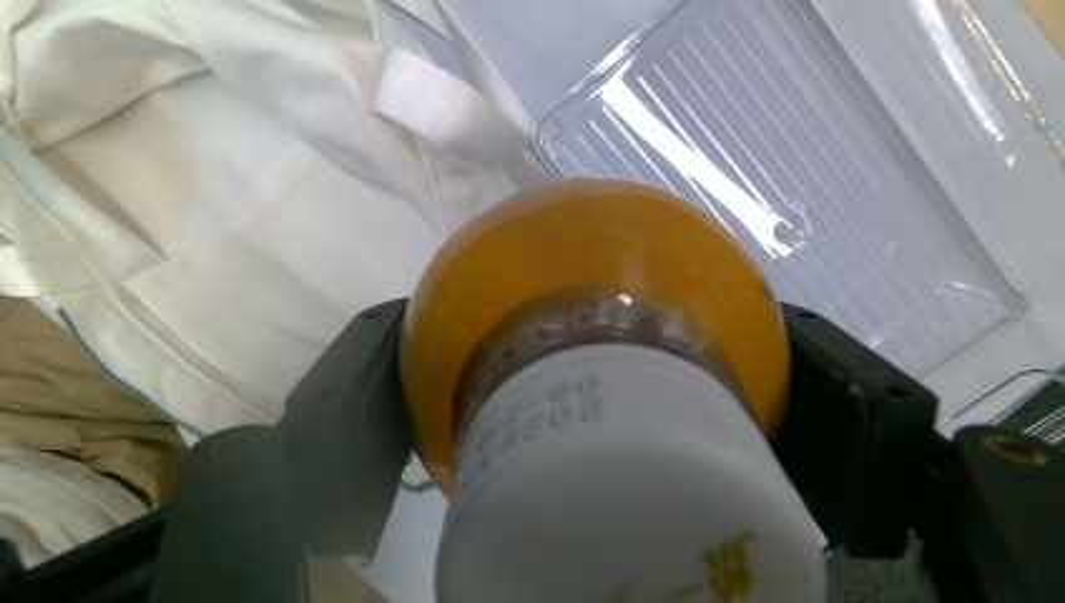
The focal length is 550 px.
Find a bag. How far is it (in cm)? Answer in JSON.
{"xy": [252, 157], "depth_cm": 30.4}
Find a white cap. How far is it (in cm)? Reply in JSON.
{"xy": [626, 501], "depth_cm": 5.1}
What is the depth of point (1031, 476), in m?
0.061
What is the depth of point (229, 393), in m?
0.274
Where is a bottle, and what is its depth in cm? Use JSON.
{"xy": [594, 345], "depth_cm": 6.6}
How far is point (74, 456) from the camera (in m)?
0.429
